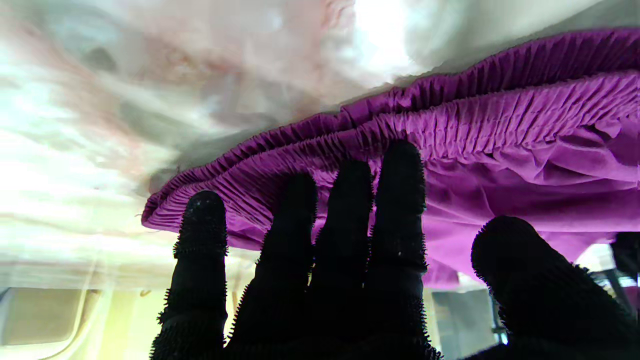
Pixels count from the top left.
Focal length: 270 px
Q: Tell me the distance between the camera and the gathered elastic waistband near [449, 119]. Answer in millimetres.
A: 100 mm
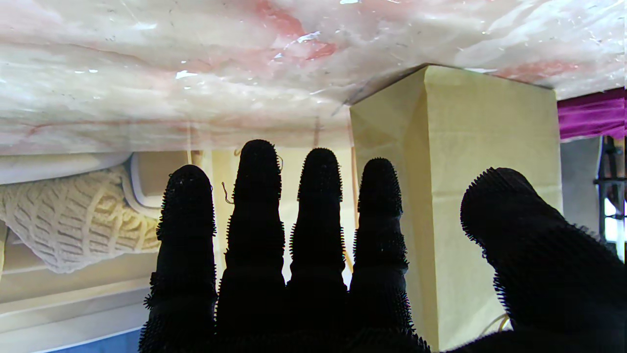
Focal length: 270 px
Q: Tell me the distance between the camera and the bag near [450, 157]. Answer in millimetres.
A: 223 mm
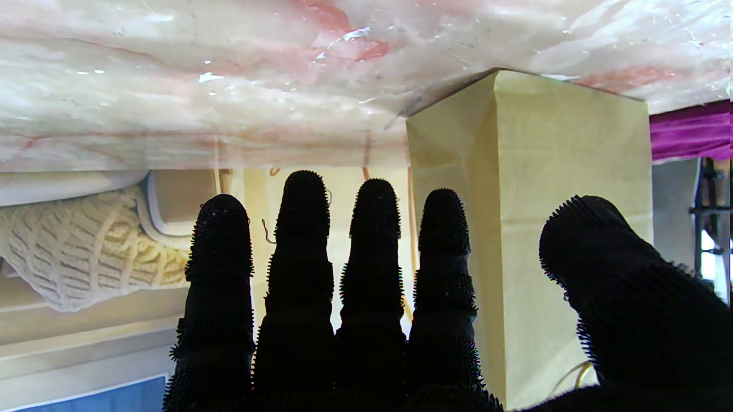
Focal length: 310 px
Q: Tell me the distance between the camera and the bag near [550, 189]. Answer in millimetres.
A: 232 mm
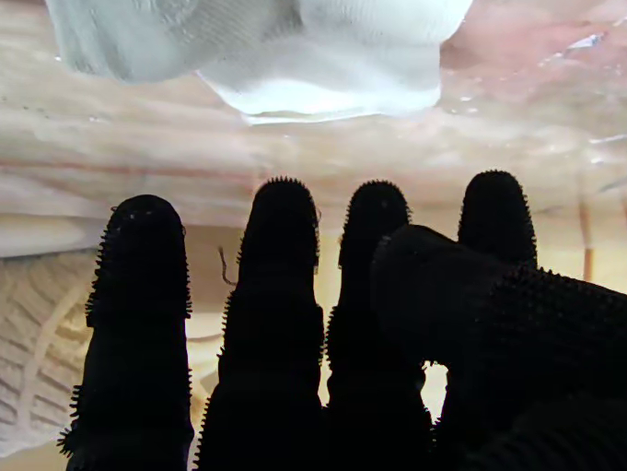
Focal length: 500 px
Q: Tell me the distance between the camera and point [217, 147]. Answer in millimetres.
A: 223 mm
